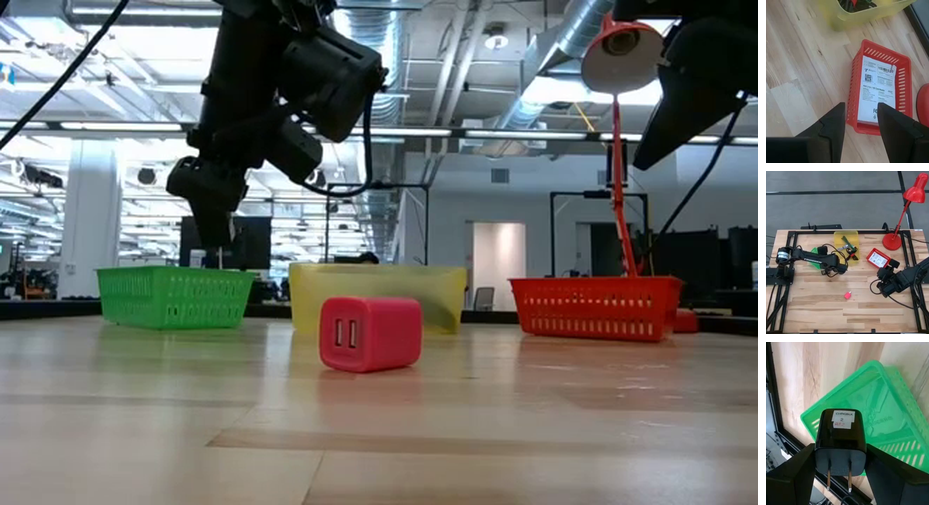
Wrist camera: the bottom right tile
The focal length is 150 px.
fingers-to-green bin at column 880, row 410 vertical offset, tool frame:
0.7 cm up
finger alignment to the black plug at column 840, row 444:
0.2 cm left and 1.4 cm up
end effector to the green bin at column 880, row 410 axial:
9.7 cm
end effector lateral offset to the green bin at column 880, row 410:
6.2 cm right
